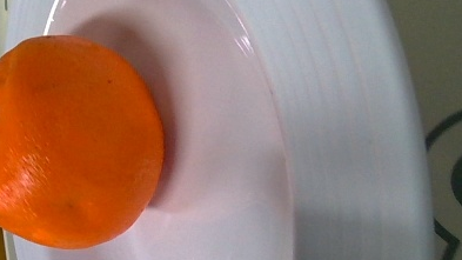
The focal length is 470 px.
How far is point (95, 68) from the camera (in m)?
0.15
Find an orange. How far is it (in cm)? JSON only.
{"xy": [62, 127], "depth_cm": 14.3}
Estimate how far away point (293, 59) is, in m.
0.09
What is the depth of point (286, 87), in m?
0.09
